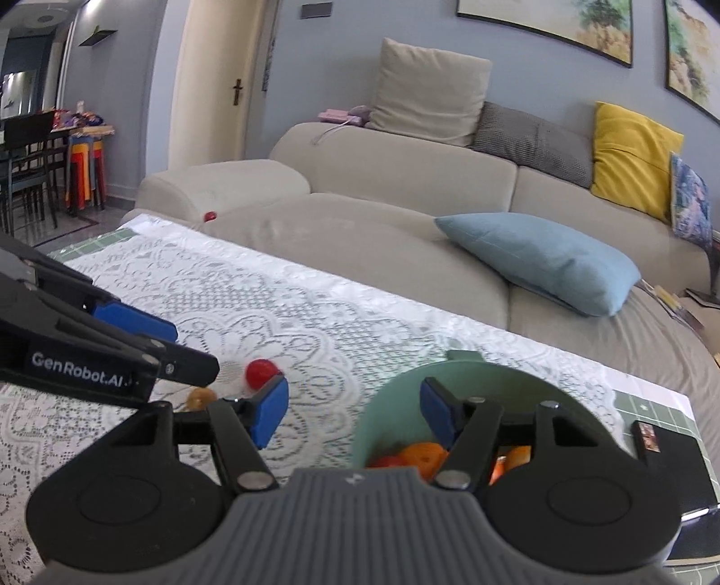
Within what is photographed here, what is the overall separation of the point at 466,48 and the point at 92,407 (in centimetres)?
157.9

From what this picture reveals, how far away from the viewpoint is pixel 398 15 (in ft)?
3.54

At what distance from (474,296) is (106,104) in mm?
3003

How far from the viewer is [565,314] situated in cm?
56.1

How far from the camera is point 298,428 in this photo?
0.891 ft

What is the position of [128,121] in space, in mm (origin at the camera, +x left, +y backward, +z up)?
(1683, -1810, 1345)

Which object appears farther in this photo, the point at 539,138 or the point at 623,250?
the point at 539,138

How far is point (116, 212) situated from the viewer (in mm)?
2055

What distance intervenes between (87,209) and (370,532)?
314.8 centimetres

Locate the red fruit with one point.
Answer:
[260, 372]

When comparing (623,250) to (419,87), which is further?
(419,87)

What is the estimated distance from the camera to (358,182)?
4.004ft

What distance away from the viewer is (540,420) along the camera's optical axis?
7.5 cm

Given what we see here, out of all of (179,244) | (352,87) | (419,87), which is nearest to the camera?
(179,244)

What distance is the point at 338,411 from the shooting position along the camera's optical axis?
29.7cm

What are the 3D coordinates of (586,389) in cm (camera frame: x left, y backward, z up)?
(-31.1, -36.5, -11.7)

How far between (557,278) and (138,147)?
2.56 metres

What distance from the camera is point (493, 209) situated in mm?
1081
